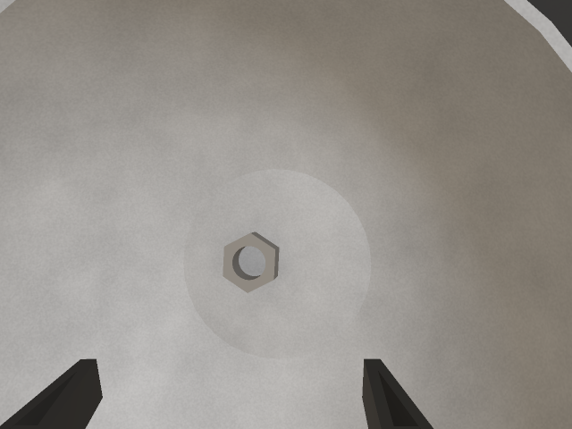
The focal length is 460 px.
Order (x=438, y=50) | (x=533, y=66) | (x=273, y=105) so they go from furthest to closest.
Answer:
(x=273, y=105)
(x=438, y=50)
(x=533, y=66)

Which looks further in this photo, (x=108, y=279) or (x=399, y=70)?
(x=108, y=279)

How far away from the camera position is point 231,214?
0.179m

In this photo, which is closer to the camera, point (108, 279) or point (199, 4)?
point (199, 4)

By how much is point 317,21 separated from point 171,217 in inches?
3.60

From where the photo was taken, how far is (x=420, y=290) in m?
0.163

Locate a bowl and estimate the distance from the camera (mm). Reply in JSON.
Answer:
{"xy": [309, 156], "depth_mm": 173}

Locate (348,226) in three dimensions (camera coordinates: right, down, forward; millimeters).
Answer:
(24, 5, 173)

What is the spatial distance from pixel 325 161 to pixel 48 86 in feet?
0.311

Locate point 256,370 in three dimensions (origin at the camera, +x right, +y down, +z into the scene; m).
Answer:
(-0.012, 0.060, 0.177)

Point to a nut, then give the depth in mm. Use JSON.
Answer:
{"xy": [236, 270], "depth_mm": 171}

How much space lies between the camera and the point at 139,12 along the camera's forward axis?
132 mm

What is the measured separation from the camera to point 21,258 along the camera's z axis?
5.91 inches

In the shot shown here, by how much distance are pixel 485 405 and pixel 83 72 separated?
0.157 m

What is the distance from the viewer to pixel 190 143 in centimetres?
17.3

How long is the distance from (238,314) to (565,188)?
11.9 cm

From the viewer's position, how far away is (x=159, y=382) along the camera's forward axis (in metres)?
0.170

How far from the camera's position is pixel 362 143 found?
0.164 metres

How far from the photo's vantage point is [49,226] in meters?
0.156
